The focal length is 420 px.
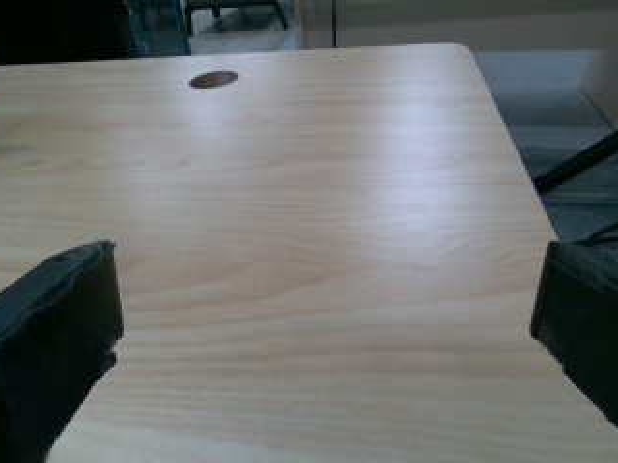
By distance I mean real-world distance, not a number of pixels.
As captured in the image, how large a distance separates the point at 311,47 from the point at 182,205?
1.40 m

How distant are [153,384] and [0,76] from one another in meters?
0.53

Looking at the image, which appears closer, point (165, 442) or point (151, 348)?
point (165, 442)

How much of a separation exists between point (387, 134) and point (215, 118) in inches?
5.55

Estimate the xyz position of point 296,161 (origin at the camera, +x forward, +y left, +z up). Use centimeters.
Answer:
(27.8, 0.9, 4.7)

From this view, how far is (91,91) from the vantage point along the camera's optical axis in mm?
420

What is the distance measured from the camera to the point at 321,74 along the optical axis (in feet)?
1.32

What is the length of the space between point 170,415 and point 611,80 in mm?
1999

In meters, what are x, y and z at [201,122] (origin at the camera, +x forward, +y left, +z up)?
(0.337, 0.087, 0.089)

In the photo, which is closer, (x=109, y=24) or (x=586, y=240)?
(x=586, y=240)

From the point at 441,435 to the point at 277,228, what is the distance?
0.12 m

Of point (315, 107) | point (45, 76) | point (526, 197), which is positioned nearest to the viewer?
point (526, 197)

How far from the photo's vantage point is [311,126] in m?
0.32

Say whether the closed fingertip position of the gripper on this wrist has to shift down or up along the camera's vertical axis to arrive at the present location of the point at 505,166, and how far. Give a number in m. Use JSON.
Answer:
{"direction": "up", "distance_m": 0.045}

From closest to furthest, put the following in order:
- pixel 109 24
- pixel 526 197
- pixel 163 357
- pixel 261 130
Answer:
pixel 163 357, pixel 526 197, pixel 261 130, pixel 109 24

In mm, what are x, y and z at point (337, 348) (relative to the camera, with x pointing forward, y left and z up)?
(164, -11, -45)

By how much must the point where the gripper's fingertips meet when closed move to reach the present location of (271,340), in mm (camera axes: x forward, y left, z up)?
(56, 19, -37)

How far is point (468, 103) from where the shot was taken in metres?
0.33

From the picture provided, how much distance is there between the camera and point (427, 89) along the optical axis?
1.166 ft

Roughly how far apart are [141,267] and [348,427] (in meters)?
0.13

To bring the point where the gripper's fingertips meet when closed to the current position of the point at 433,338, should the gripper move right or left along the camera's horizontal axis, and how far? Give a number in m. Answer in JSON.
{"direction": "right", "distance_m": 0.044}

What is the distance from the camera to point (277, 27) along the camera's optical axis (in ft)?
10.48

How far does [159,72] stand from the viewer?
450 mm

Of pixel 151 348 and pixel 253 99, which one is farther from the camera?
pixel 253 99

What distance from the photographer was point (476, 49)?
1.36 m

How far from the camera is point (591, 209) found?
4.030 feet

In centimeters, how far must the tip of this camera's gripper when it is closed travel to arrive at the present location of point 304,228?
11.0
